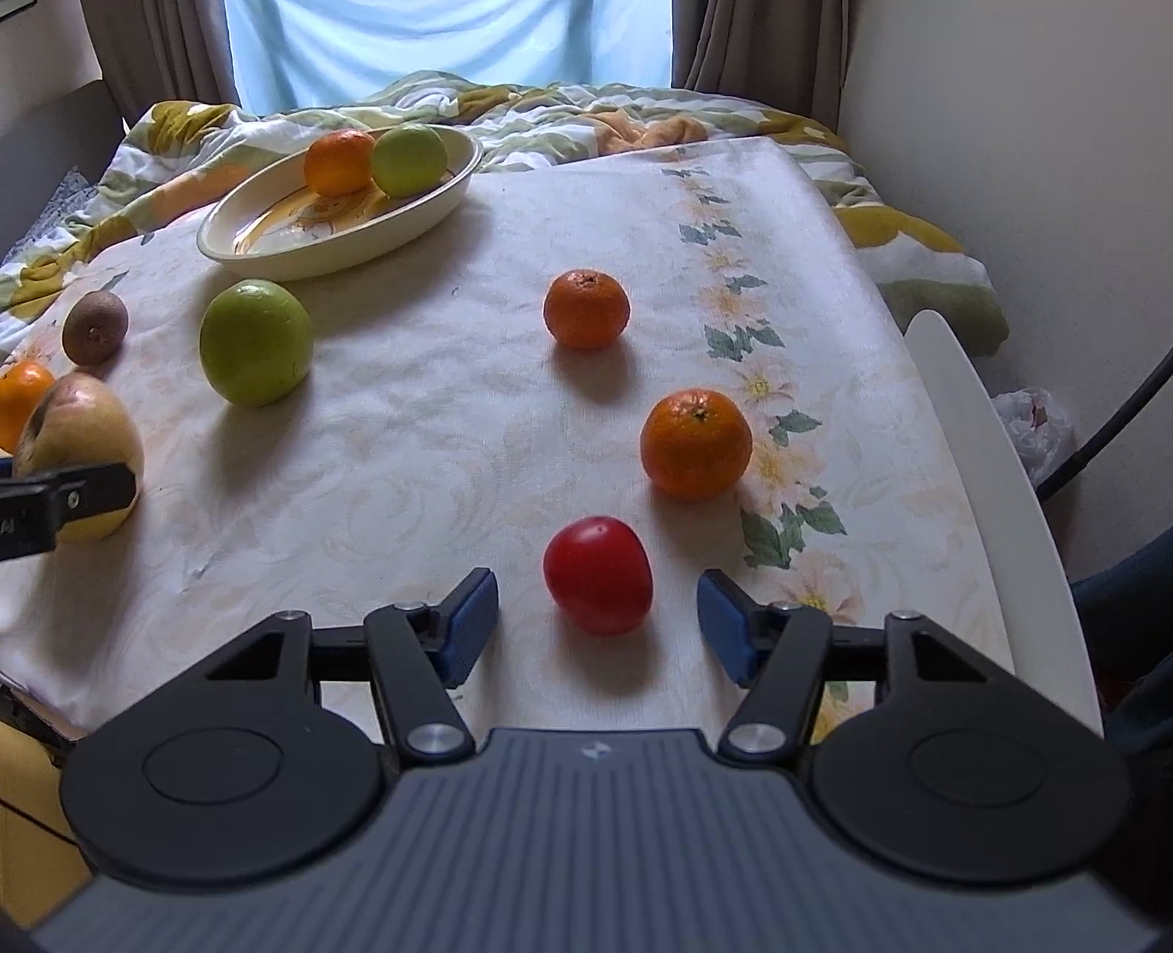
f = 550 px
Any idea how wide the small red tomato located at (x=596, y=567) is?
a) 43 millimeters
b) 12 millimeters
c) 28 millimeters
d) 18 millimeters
c
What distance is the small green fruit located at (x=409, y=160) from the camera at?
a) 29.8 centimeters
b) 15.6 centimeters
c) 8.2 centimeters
a
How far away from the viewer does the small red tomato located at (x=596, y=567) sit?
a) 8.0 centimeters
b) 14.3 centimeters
b
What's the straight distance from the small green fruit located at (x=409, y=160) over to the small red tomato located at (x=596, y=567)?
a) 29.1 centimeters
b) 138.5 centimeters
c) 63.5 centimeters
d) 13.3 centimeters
a
